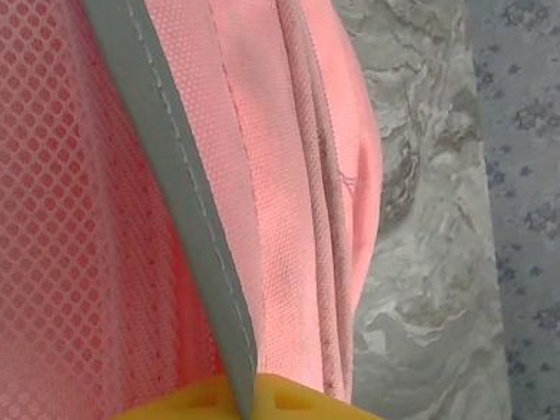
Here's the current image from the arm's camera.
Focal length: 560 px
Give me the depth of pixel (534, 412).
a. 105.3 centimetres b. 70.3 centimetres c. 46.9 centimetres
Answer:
b. 70.3 centimetres
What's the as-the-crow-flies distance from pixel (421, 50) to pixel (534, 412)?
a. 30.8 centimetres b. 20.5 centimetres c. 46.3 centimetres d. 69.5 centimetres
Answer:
c. 46.3 centimetres
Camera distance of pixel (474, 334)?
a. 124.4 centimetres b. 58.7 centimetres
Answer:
b. 58.7 centimetres
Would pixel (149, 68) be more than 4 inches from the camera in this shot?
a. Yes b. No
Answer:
b. No
